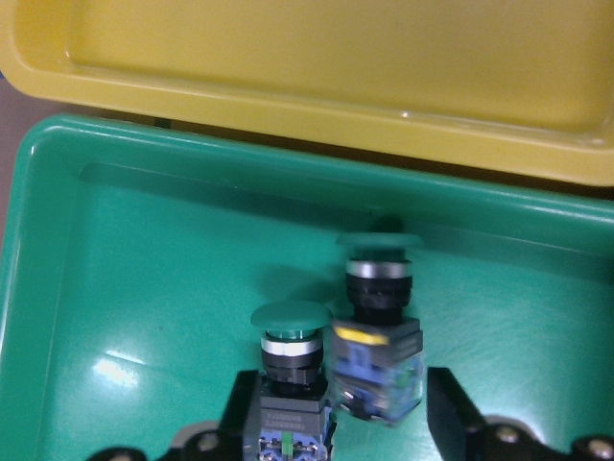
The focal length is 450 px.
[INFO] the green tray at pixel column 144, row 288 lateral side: left
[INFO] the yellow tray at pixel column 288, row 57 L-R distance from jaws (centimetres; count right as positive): -2.3
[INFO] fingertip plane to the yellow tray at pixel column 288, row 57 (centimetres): 8.5
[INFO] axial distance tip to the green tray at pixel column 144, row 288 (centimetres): 9.1
